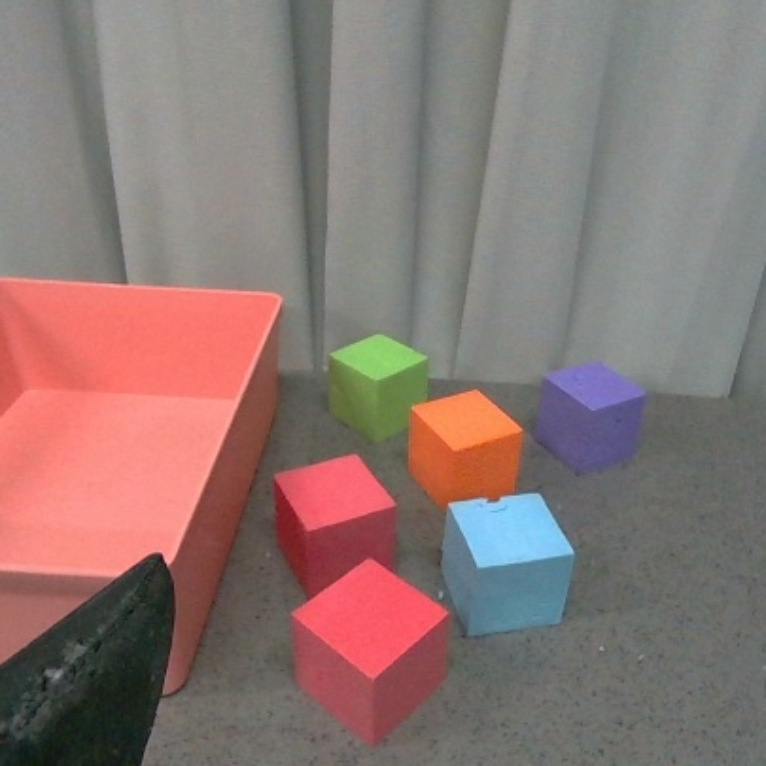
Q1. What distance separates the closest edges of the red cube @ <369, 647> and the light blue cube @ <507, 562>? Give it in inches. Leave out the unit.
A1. 1.5

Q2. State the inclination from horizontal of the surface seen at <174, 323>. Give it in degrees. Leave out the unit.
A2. 89

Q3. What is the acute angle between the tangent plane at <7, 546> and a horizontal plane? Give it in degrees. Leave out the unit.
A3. 1

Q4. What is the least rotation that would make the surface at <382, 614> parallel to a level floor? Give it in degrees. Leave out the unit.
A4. 1

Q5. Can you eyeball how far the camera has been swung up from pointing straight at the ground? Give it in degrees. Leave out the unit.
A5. 61

